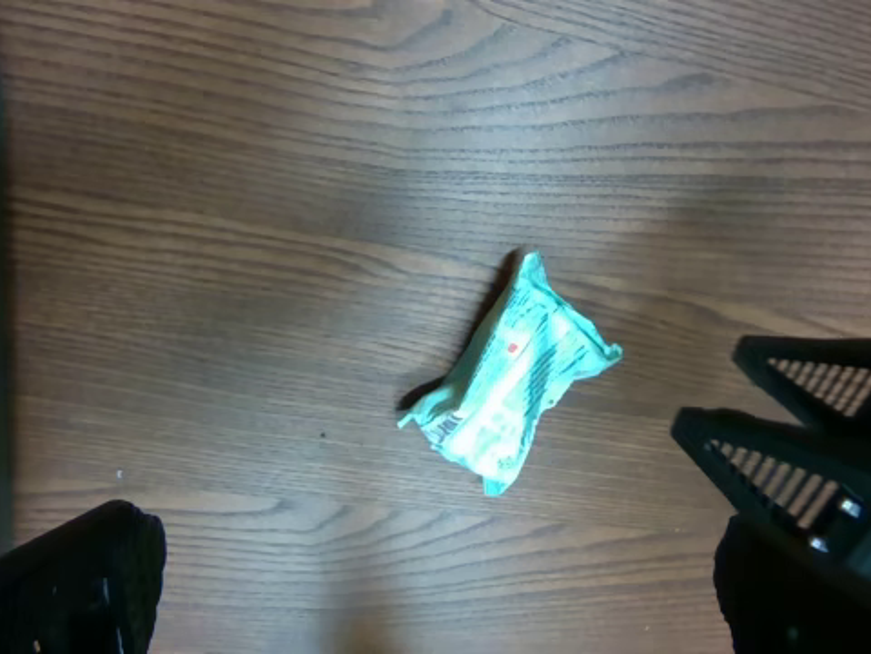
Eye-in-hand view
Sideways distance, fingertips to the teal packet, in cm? 5.4 cm right.
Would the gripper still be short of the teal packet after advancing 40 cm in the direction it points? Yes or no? No.
